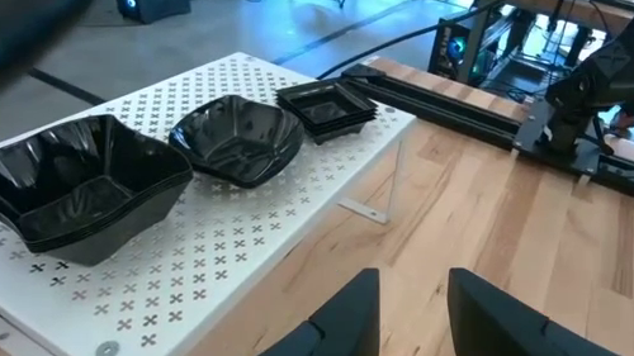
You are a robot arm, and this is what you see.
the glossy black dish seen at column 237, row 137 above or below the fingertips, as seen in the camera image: above
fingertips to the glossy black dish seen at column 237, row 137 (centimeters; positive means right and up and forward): -11.9, 0.7, 21.8
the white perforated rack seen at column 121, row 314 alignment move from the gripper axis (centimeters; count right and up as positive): -13.7, -5.7
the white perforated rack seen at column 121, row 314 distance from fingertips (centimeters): 16.6
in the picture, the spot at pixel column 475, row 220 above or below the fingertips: above
